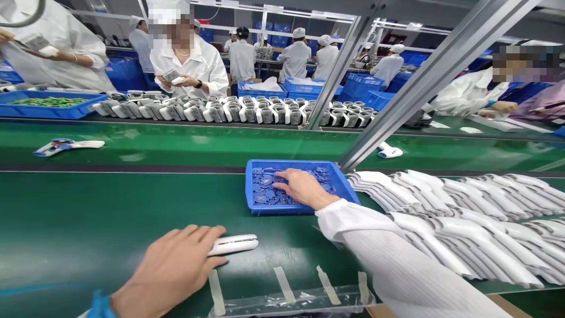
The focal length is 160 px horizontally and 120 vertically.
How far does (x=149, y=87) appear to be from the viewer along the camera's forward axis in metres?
2.734

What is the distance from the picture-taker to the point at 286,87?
1911 millimetres

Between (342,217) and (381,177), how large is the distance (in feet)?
1.013

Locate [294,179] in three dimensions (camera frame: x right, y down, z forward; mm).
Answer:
(24, 58, 330)

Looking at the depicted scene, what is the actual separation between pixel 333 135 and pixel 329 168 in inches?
20.23

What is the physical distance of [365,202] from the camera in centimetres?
48.8

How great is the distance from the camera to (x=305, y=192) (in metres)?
0.304

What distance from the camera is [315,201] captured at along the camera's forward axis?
0.937 feet

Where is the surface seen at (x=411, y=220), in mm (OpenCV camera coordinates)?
(269, 174, 368)

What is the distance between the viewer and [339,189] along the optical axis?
0.432 meters

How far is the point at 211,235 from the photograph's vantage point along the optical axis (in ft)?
0.711

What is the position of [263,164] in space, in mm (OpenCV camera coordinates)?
(-54, 20, 441)

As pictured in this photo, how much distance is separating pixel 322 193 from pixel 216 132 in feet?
2.141

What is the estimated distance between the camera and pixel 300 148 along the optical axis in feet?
3.008

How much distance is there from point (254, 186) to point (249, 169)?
0.066m

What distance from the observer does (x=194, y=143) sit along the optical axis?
1.294 m
